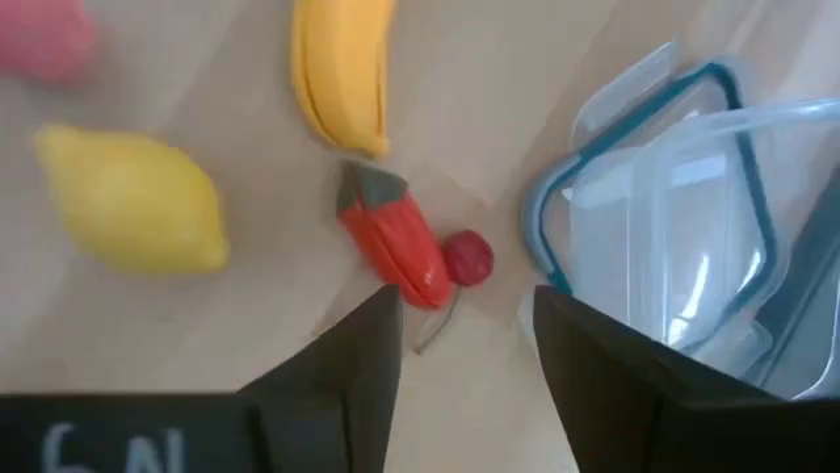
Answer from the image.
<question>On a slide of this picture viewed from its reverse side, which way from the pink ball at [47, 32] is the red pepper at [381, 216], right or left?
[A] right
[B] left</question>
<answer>B</answer>
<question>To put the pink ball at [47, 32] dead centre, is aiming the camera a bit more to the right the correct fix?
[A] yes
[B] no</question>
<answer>B</answer>
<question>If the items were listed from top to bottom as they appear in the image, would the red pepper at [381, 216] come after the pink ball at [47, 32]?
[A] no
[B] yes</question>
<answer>B</answer>
